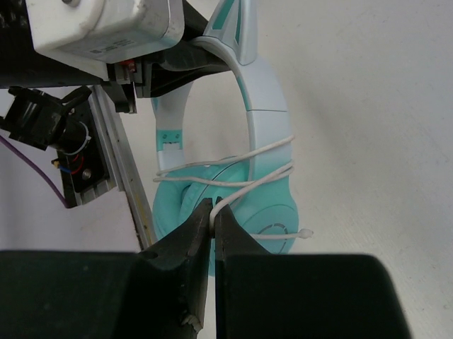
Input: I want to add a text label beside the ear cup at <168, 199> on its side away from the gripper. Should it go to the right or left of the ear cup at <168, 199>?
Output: left
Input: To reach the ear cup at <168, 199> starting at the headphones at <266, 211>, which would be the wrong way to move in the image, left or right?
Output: right
